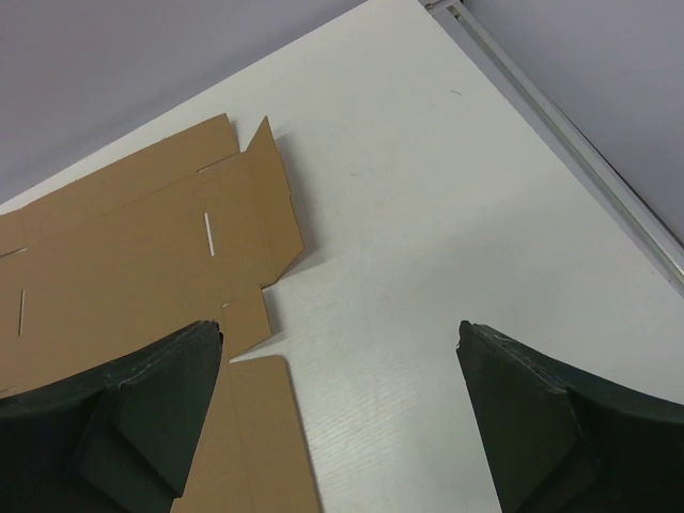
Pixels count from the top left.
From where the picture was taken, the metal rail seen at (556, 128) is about 42 cm away.
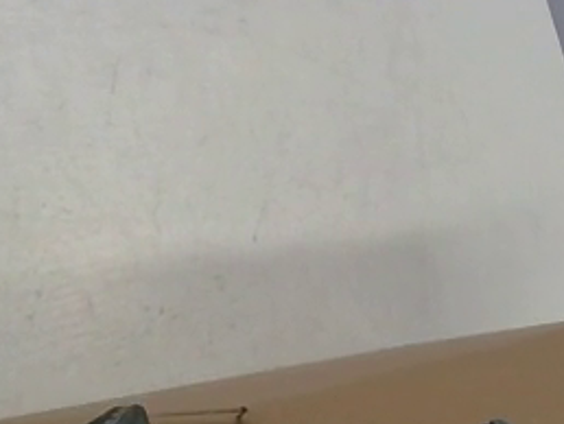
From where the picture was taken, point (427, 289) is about 52 cm away.
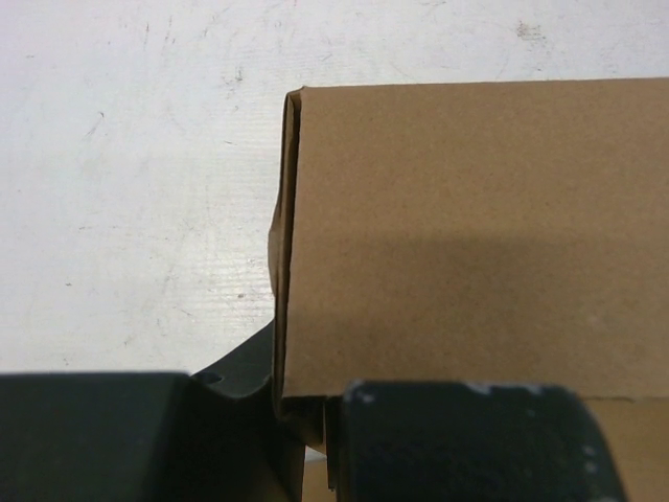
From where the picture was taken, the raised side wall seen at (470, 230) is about 7 cm away.
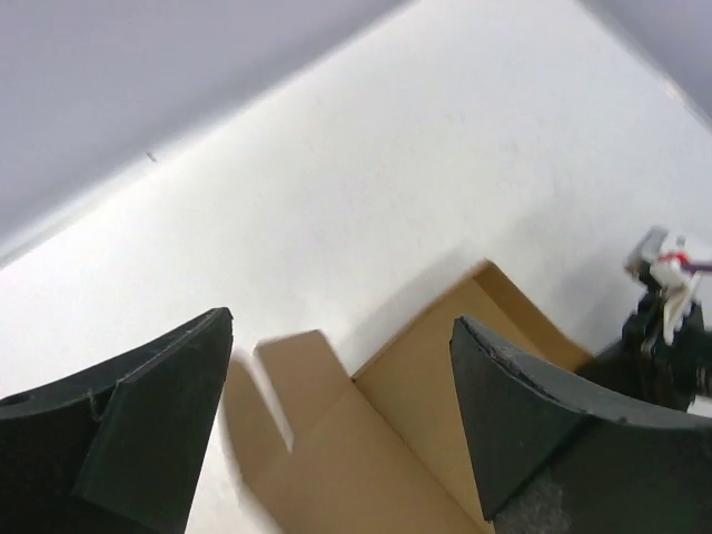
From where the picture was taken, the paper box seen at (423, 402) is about 48 cm away.
